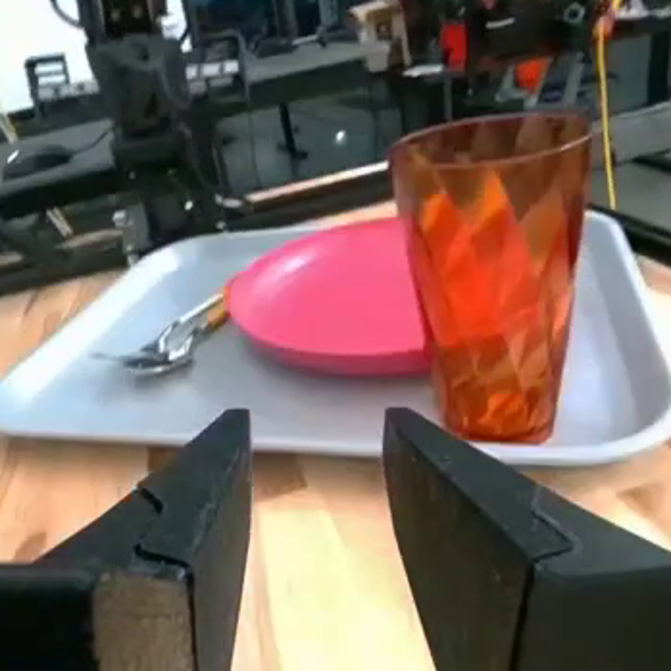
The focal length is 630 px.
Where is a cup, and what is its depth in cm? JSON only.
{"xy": [487, 172], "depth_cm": 25.7}
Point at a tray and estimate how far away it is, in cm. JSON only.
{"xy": [68, 398], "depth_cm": 47.3}
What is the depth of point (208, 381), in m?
0.46
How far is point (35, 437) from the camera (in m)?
0.41
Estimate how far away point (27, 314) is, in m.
0.66
